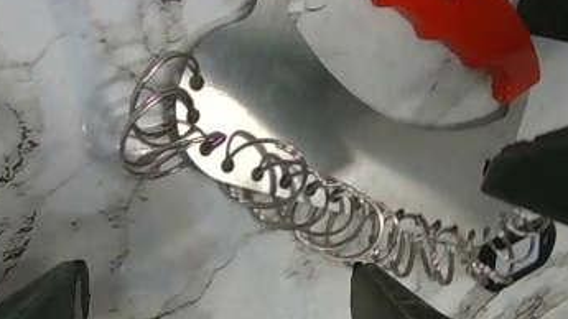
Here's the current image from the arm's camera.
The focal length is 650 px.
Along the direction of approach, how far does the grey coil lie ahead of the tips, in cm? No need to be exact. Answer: approximately 4 cm
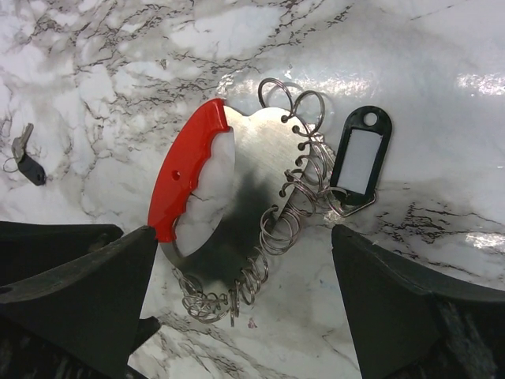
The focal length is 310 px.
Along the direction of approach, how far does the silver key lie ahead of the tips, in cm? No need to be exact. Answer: approximately 16 cm
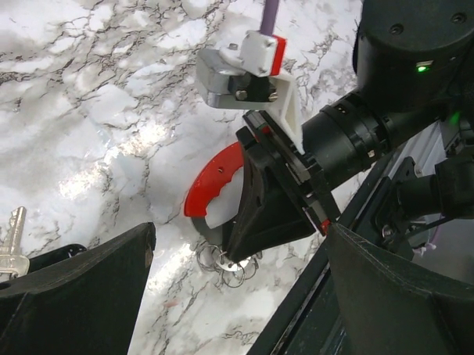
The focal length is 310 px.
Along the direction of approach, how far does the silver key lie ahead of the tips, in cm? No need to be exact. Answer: approximately 1 cm
